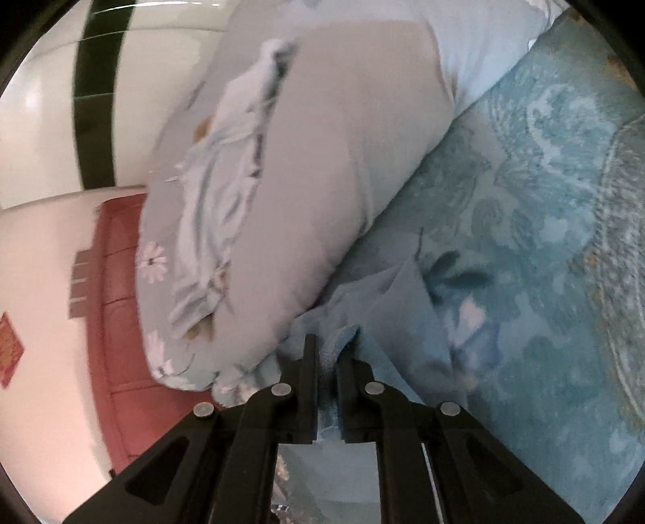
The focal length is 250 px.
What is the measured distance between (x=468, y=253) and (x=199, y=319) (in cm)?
43.6

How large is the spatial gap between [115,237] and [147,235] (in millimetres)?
426

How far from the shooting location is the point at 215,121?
0.758 feet

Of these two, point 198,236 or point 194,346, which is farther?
point 194,346

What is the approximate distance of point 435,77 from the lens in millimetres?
79

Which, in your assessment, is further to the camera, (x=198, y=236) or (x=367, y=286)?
(x=198, y=236)

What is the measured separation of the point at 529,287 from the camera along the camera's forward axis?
0.09m

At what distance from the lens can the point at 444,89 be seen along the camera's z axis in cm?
8.2

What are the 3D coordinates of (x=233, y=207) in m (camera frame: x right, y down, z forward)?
(-0.109, -0.085, 0.289)

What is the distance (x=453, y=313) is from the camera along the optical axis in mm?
126

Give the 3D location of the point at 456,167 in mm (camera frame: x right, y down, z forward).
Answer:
(72, -58, 111)

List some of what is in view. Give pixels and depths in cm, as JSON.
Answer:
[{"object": "red headboard", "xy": [117, 323], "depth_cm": 73.9}]

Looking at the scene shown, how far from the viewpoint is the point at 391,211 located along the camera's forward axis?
0.514ft

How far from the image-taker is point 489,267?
105 mm

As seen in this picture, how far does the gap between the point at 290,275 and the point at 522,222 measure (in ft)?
0.58

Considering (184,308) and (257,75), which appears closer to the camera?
(257,75)

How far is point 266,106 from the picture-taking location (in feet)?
0.62

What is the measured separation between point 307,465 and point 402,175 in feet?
1.37
